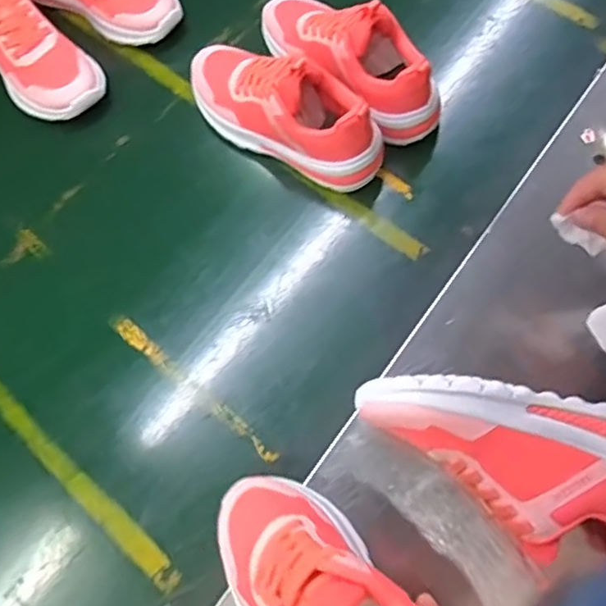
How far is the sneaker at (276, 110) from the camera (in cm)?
60.9
